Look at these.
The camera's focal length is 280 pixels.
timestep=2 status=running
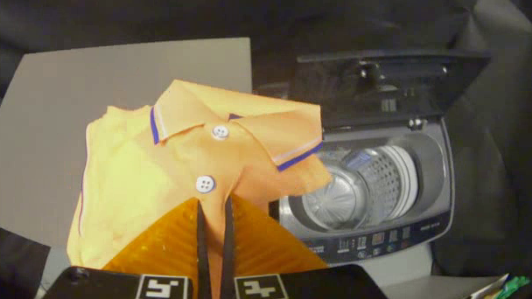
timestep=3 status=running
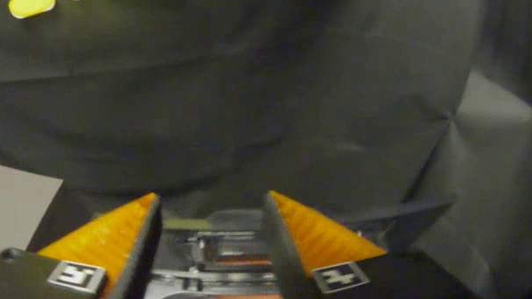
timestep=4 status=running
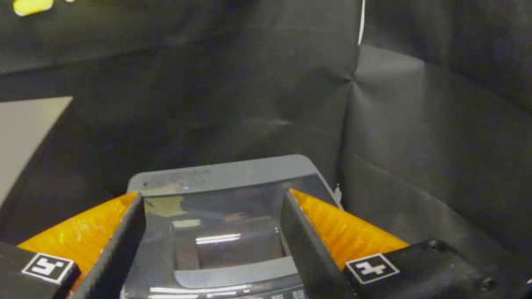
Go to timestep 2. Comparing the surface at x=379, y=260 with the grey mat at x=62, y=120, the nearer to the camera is the grey mat at x=62, y=120.
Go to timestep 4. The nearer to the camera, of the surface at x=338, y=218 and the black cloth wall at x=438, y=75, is the surface at x=338, y=218.
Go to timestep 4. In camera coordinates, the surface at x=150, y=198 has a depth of 44.6 cm.
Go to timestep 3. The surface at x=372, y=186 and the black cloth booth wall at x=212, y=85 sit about 57.9 cm from each other.
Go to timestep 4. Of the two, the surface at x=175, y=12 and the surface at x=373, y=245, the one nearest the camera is the surface at x=373, y=245.
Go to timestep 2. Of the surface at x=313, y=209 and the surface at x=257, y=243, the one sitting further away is the surface at x=313, y=209.
